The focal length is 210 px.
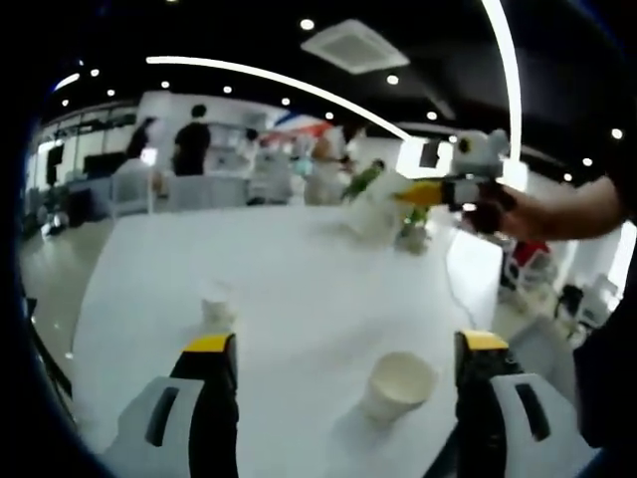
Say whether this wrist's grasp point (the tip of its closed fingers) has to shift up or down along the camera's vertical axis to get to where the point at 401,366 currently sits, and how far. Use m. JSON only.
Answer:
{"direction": "down", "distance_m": 0.080}

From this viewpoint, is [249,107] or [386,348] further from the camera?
[249,107]

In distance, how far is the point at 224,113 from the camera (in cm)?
358.1

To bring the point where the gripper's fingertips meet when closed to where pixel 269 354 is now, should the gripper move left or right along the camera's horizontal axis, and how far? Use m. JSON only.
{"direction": "left", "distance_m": 0.109}

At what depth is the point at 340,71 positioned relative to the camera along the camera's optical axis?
112.69 inches

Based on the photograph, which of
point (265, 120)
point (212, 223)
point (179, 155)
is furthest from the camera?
point (265, 120)

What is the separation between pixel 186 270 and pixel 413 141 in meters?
6.186

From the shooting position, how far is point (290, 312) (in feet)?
1.308

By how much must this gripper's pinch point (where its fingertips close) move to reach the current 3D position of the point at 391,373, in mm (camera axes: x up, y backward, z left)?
(-82, -61, -55)

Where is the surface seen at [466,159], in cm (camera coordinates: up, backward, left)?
(12.0, -24.2, -17.6)

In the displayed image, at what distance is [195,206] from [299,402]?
105.8 cm

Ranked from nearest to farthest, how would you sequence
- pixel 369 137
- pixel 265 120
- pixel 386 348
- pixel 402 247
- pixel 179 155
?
1. pixel 386 348
2. pixel 402 247
3. pixel 179 155
4. pixel 265 120
5. pixel 369 137

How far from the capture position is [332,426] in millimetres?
194

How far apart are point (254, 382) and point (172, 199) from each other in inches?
40.10

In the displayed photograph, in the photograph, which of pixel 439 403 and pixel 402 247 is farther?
pixel 402 247

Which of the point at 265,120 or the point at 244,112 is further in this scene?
the point at 265,120

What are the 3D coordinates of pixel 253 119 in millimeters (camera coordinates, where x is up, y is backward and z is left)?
(2989, -4105, 2081)

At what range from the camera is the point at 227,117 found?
144.32 inches

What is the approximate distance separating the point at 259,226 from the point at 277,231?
94 mm

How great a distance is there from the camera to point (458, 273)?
2.551 feet

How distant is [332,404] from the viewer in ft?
0.745

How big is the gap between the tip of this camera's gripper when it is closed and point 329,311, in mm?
315

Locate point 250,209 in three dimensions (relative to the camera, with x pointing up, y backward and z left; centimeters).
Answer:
(19.3, -106.0, 48.6)

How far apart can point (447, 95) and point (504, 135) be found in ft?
12.832

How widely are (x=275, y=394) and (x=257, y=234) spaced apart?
2.015ft

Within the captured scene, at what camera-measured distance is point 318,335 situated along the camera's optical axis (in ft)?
1.167

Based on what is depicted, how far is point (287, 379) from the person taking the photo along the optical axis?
0.825ft
